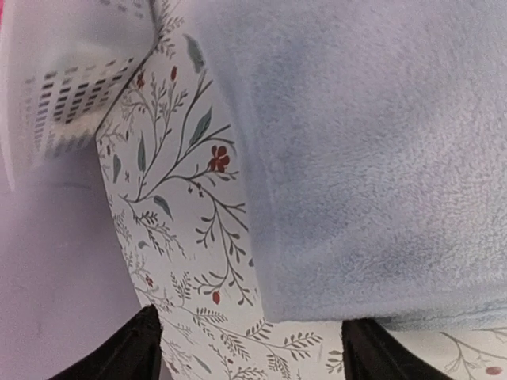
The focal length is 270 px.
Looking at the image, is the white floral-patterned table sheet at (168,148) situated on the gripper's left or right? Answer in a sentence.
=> The side of the gripper that the white floral-patterned table sheet at (168,148) is on is the left.
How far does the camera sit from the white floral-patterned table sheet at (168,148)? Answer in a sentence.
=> The estimated depth of the white floral-patterned table sheet at (168,148) from the camera is 17.6 centimeters.
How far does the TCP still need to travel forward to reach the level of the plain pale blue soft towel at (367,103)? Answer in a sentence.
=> In the pointing direction, the distance still to close between the jaws and the plain pale blue soft towel at (367,103) is 2.5 centimeters.
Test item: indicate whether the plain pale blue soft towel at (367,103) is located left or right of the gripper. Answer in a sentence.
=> In this image, the plain pale blue soft towel at (367,103) sits on the gripper's right.
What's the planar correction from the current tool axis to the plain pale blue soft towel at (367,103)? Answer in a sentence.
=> In the gripper frame, pointing the fingers straight at the plain pale blue soft towel at (367,103) calls for a shift of 3.9 centimeters to the right and 7.7 centimeters up.
